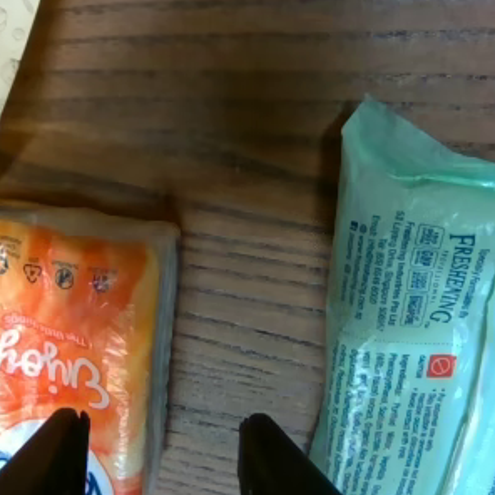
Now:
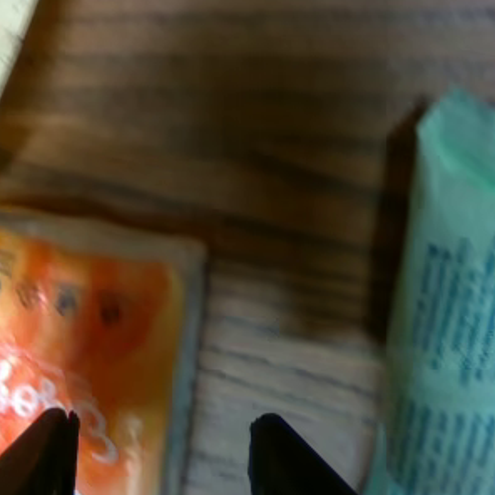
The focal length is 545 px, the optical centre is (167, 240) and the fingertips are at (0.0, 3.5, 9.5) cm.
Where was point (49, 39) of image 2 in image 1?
[41, 58]
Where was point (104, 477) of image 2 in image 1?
[99, 421]
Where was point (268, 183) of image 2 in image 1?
[228, 174]
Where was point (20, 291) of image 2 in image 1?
[27, 270]
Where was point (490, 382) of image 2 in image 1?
[401, 326]
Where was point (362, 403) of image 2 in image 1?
[311, 354]
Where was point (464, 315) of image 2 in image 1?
[377, 274]
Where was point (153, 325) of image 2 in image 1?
[135, 293]
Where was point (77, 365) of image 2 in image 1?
[74, 328]
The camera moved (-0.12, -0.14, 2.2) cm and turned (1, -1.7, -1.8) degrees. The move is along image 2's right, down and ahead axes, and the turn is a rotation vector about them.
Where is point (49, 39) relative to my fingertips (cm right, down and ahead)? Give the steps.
Same point in image 1: (41, 58)
Lens distortion: small
Corrected for the turn = (41, 58) rotated by (-1, 1.7, 1.8) degrees = (64, 66)
Shift in y = 66 - 39 = 27 px
Pixels from centre = 66 - 240 = -174 px
Depth = (focal length * move down - pixels from centre * move ahead) / shift = (545 * (-0.14) - (-174) * 2.2) / 27 = (-76.3 - (-382.8)) / 27 = 306.5 / 27 = 11.4 cm
Right of the camera = (x - centre x) * depth / focal length = (49 - 167) * 11.4 / 545 = -2.5 cm
Down from the camera = (y - centre y) * depth / focal length = (39 - 240) * 11.4 / 545 = -4.2 cm
From the fingertips = (right, down, depth) - fingertips = (-2.5, -4.2, 11.4) - (0.0, 3.5, 9.5) = (-2.5, -7.7, 1.9) cm
Would the fingertips close on that exact spot? no
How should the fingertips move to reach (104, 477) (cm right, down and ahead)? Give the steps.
Same point in image 1: (99, 421)
Lens distortion: small
Corrected for the turn = (99, 421) rotated by (-1, 1.7, 1.8) degrees = (109, 429)
Shift in y = 429 - 477 = -48 px
Pixels from centre = 429 - 240 = 189 px
Depth = (focal length * move down - pixels from centre * move ahead) / shift = (545 * (-0.14) - 189 * 2.2) / (-48) = (-76.3 - 415.8) / (-48) = -492.1 / (-48) = 10.3 cm
Right of the camera = (x - centre x) * depth / focal length = (104 - 167) * 10.3 / 545 = -1.2 cm
Down from the camera = (y - centre y) * depth / focal length = (477 - 240) * 10.3 / 545 = 4.5 cm
From the fingertips = (right, down, depth) - fingertips = (-1.2, 4.5, 10.3) - (0.0, 3.5, 9.5) = (-1.2, 1.0, 0.8) cm
Would the fingertips close on that exact spot? maybe
